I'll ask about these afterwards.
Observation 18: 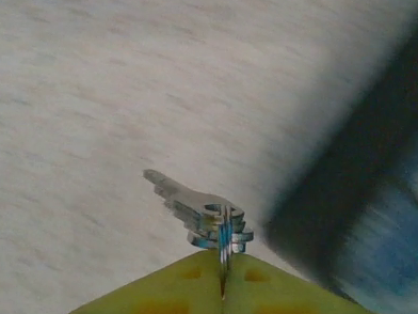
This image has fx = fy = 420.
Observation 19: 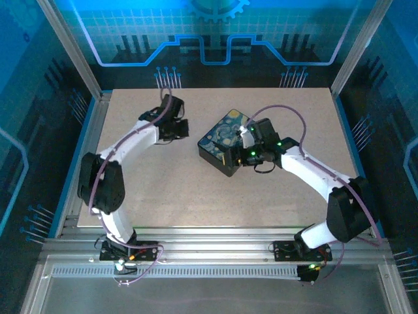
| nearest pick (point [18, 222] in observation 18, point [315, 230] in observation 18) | Point [315, 230] in observation 18 |
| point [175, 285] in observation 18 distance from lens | 3 inches |
